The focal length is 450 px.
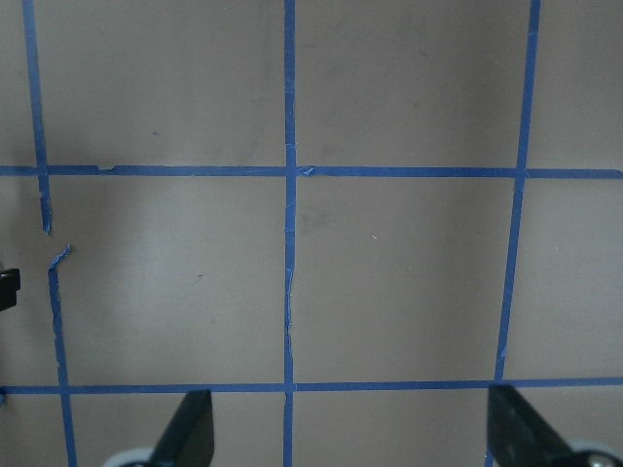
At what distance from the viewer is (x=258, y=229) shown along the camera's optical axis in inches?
18.28

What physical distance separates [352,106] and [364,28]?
0.239 feet

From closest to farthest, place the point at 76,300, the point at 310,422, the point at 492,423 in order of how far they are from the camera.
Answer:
the point at 492,423, the point at 76,300, the point at 310,422

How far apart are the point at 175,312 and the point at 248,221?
12.5 cm

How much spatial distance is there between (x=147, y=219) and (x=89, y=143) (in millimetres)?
91

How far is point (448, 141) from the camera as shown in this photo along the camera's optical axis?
1.498 feet

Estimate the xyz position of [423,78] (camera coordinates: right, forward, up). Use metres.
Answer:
(0.109, 0.443, 0.154)

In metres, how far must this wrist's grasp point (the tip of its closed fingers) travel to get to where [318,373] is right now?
0.351

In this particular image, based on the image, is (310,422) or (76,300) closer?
(76,300)

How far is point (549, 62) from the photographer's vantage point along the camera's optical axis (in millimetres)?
446

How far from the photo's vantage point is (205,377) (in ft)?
1.614

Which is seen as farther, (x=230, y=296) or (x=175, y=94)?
(x=230, y=296)

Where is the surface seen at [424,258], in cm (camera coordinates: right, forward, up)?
(11.9, 47.9, -2.4)

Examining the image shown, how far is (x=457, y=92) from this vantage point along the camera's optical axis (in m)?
0.447

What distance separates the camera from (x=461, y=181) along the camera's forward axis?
0.465m

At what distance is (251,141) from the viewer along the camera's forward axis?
44.7 cm

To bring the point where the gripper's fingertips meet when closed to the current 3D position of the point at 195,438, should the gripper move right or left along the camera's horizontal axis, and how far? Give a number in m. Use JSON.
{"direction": "left", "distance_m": 0.045}

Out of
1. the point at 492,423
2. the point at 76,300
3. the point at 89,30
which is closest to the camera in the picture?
the point at 492,423

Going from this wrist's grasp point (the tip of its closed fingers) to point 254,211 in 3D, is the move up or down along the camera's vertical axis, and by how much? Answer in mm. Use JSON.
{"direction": "up", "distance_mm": 82}

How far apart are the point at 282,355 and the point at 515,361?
0.856ft

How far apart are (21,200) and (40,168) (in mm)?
38

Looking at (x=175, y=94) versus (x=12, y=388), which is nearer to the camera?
(x=175, y=94)

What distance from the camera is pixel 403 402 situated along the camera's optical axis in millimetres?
510

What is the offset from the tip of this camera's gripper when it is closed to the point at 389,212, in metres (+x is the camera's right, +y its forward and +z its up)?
(0.067, 0.307, 0.081)

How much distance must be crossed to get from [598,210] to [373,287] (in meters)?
0.252

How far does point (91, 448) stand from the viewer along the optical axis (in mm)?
502

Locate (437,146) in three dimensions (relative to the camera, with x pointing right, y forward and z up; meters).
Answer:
(0.126, 0.457, 0.090)
